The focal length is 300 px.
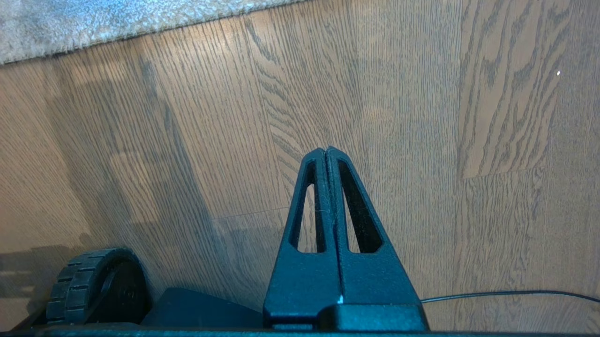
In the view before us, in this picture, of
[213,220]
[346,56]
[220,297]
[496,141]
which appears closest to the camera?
[346,56]

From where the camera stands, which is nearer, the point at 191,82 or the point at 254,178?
the point at 191,82

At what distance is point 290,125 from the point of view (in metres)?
0.41

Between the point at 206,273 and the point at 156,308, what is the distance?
88mm

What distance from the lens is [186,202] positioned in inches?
18.15

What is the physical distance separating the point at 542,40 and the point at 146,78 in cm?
49.0

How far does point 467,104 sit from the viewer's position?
0.39m

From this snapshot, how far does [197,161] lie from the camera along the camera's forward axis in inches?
17.00

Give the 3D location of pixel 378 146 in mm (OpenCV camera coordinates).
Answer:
(105, -35, 418)

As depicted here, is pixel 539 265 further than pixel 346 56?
Yes

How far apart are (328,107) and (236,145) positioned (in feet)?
0.45

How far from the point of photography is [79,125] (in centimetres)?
41.1

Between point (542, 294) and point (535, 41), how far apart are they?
0.44 metres

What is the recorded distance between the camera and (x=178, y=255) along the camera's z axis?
0.50 m

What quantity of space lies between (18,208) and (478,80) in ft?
2.27

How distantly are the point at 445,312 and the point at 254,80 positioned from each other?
51.8cm

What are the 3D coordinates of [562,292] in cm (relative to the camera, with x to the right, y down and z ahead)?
(46.0, 21.3, 53.5)

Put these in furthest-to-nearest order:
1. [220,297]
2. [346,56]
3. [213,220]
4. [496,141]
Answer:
[220,297] > [213,220] > [496,141] > [346,56]

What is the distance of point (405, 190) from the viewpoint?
0.45 metres

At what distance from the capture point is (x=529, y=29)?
35.7 centimetres

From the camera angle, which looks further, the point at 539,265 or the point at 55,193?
the point at 539,265

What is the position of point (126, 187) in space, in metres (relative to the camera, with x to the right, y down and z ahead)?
(-0.263, 0.024, 0.451)

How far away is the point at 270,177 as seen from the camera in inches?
17.34
